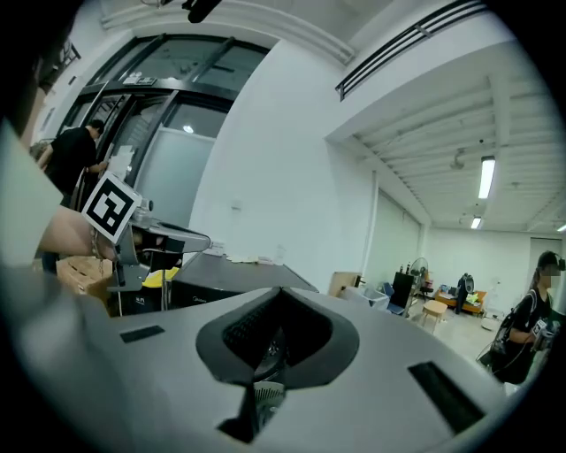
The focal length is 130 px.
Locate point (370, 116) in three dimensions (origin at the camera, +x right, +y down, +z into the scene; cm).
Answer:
(90.6, -111.7, 100.6)

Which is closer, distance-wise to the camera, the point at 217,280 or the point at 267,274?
the point at 217,280

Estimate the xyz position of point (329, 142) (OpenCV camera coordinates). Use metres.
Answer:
(0.628, -1.091, 1.576)

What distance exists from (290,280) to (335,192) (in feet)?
4.416

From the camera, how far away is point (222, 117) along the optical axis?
141.9cm

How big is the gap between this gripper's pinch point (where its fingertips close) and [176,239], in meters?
0.155

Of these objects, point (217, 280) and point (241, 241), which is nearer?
point (217, 280)

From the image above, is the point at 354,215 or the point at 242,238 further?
the point at 354,215

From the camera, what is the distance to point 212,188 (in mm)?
1118

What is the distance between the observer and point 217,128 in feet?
4.601

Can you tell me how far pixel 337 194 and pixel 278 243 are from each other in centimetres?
99.5

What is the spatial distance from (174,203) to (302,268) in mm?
1613

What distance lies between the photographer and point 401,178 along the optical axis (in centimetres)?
213.5

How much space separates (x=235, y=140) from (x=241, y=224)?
33.27 inches

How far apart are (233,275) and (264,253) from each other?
30.06 inches

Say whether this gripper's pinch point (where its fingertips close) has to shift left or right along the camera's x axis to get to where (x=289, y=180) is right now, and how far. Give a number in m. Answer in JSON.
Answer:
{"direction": "right", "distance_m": 0.082}

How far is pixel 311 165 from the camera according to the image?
1.480 m

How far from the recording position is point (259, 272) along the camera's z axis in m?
0.689

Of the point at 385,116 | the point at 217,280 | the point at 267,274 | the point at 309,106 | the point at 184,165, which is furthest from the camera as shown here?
the point at 309,106

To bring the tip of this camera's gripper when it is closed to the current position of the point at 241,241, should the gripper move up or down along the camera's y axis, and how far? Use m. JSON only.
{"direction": "down", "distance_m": 0.116}

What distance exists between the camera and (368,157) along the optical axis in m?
1.765

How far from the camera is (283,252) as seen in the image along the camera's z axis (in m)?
0.935

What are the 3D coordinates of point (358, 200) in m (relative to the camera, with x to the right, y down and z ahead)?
(1.124, -0.352, 1.804)

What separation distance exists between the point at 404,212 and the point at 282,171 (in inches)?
135.68

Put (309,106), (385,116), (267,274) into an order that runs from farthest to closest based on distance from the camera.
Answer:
(309,106)
(385,116)
(267,274)

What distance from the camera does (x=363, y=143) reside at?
5.624 feet

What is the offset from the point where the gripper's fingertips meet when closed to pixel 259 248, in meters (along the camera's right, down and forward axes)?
(-0.220, 0.183, 1.183)
